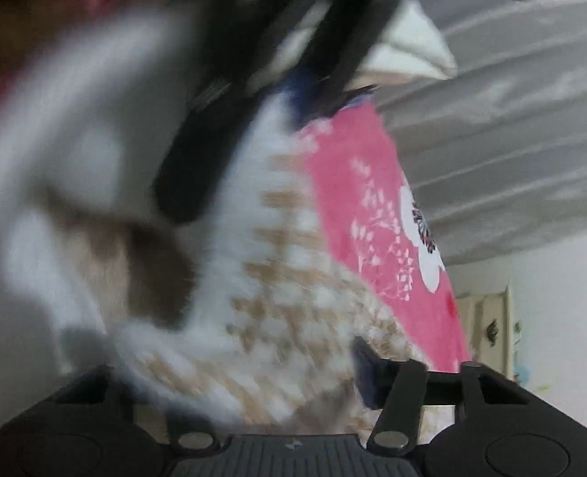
Between the surface at column 481, row 79 and the surface at column 480, row 336, what's the distance?
(A) 1.01 meters
(B) 0.52 meters
(C) 1.99 meters
(D) 0.26 meters
Answer:
A
Report the depth difference of the surface at column 480, row 336 with respect to the surface at column 475, row 58.
(A) 0.04 meters
(B) 0.41 meters
(C) 0.19 meters
(D) 0.09 meters
Answer:
C
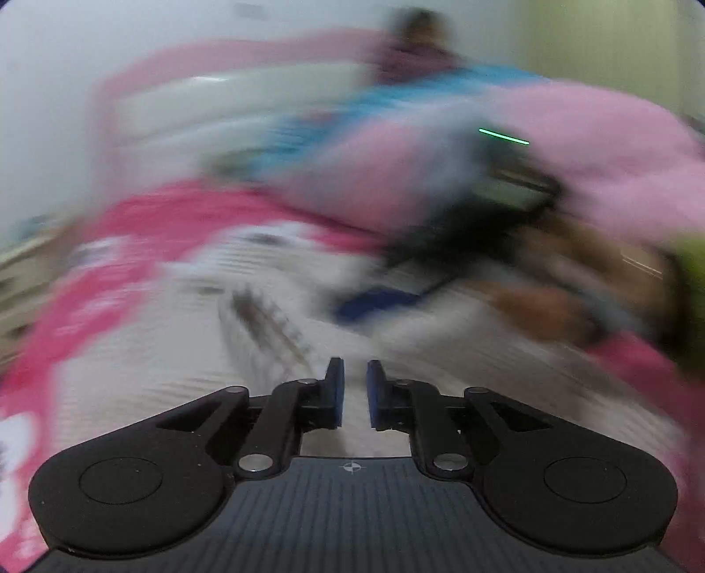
Between the surface at column 198, row 58 and the surface at column 148, row 73, what's the distance?
(A) 0.20 meters
(B) 0.41 meters
(C) 0.05 meters
(D) 0.09 meters
Answer:
A
Report the depth difference of the surface at column 198, row 58 with respect to the surface at column 272, row 280.
(A) 0.41 meters
(B) 0.19 meters
Answer:
A
